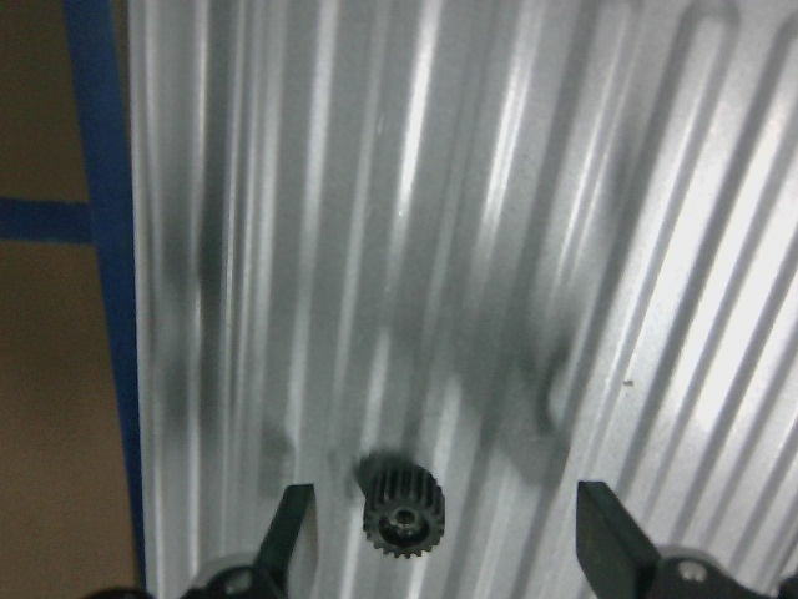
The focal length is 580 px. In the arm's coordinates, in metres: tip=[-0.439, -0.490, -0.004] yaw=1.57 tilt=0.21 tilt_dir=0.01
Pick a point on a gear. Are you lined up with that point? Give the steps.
Gear: at (403, 512)
Going straight down, the gripper lands at: (444, 508)
Error right in the picture ≈ -0.012 m
Error up in the picture ≈ 0.004 m
Picture right, in the arm's axes = (cos(yaw), sin(yaw)) = (cos(1.57), sin(1.57)) = (0.001, 1.000)
Picture up, in the arm's axes = (-sin(yaw), cos(yaw)) = (-1.000, 0.001)
Move = error right · picture right + error up · picture up = -0.012 · (0.001, 1.000) + 0.004 · (-1.000, 0.001) = (-0.004, -0.012) m
New position = tip + move = (-0.439, -0.490) + (-0.004, -0.012) = (-0.443, -0.502) m
Length of the move = √((-0.004)² + (-0.012)²) = 0.013 m
Lined up (within 0.02 m)? 0.013 < 0.02, so yes
